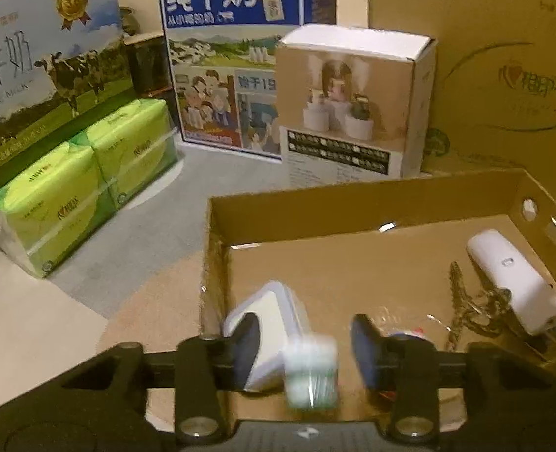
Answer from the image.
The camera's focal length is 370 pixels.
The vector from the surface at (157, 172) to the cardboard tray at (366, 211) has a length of 28.9 cm.
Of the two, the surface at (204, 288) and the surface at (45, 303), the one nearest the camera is the surface at (204, 288).
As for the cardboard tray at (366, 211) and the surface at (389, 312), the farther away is the cardboard tray at (366, 211).
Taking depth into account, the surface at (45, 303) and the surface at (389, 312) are 33.7 cm apart.
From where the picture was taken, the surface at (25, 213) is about 30.6 cm away.
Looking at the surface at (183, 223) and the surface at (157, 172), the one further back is the surface at (157, 172).
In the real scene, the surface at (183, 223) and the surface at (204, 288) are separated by 17.7 cm, point to point.
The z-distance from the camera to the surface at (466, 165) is 42.1 cm.
